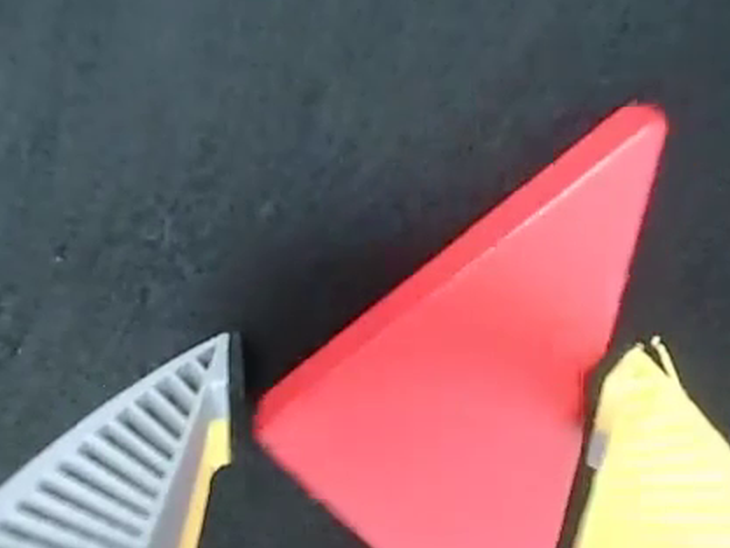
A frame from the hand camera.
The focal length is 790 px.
How much distance separates the camera from pixel x=63, y=249 in cm?
Approx. 11.1 cm
How much distance separates the camera from pixel x=722, y=202 in cm?
Approx. 12.0 cm
How much distance separates the camera from the red triangle located at x=477, y=440 in cm?
Approx. 12.4 cm
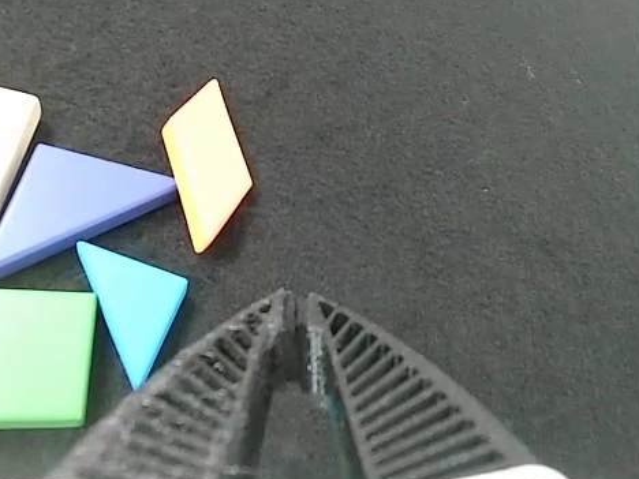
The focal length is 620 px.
How much distance separates the camera from the blue triangle located at x=131, y=300 in cm?
Approx. 18.1 cm
How much distance separates the camera from pixel x=344, y=143 in cm?
Approx. 23.3 cm
How much distance separates the camera from pixel x=153, y=472 in cm?
Approx. 8.4 cm
